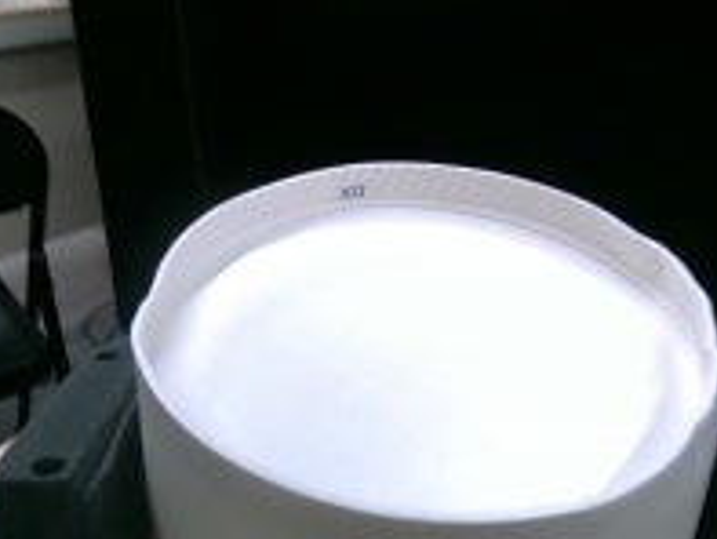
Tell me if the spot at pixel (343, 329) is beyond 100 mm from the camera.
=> nope
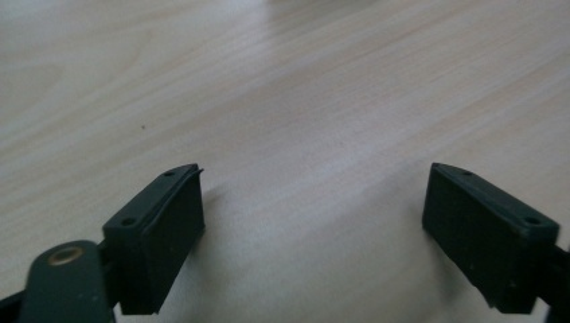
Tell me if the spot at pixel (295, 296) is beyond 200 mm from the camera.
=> nope
